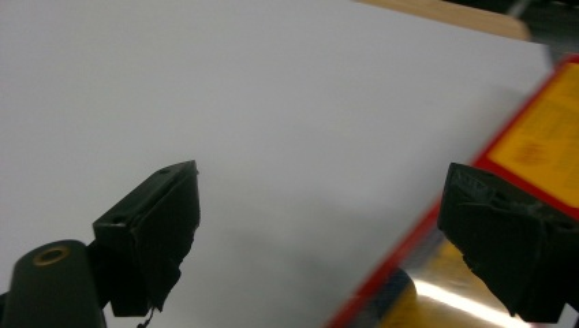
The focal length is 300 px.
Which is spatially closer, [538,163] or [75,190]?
[538,163]

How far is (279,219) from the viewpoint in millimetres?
184

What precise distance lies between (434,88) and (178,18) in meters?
0.261

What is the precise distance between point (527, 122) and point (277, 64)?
190 millimetres

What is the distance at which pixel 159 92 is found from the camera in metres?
0.242

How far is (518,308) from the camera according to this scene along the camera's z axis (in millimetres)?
66

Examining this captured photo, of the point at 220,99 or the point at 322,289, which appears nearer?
the point at 322,289

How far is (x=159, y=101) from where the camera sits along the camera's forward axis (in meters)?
0.237

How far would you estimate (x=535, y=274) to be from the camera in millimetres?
62

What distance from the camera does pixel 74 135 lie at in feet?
0.700

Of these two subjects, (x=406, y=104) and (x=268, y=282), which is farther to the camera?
(x=406, y=104)

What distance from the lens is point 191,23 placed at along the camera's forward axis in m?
0.301

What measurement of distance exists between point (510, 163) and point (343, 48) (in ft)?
0.608

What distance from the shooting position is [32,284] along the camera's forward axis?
5.3 centimetres

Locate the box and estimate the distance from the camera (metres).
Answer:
[540, 146], 0.158 metres

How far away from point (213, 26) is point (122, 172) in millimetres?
181

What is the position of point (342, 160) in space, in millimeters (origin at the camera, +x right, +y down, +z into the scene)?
(38, -2, 212)

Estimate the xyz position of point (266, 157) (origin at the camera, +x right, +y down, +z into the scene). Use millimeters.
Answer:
(-16, -4, 210)
